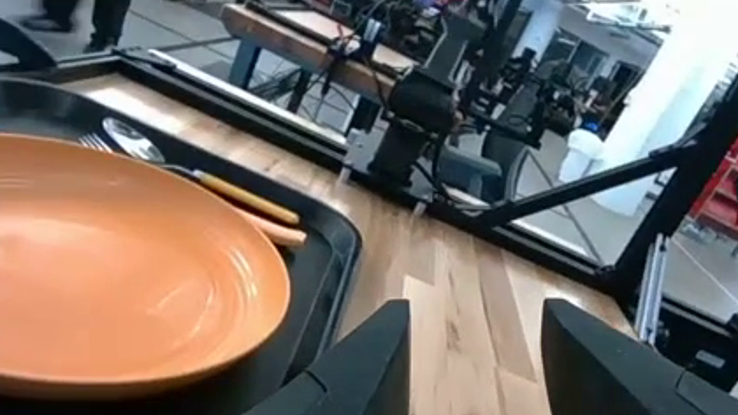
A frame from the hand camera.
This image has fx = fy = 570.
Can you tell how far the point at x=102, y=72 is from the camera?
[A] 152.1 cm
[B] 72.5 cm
B
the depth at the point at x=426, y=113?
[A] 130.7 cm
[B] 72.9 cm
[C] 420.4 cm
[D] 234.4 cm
B
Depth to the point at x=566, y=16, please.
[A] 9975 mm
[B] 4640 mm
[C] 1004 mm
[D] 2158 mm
B
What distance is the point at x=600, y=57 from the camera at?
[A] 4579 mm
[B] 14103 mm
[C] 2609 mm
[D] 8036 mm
A
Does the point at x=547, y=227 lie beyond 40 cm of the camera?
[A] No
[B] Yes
B
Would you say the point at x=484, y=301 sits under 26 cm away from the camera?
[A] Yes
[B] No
B
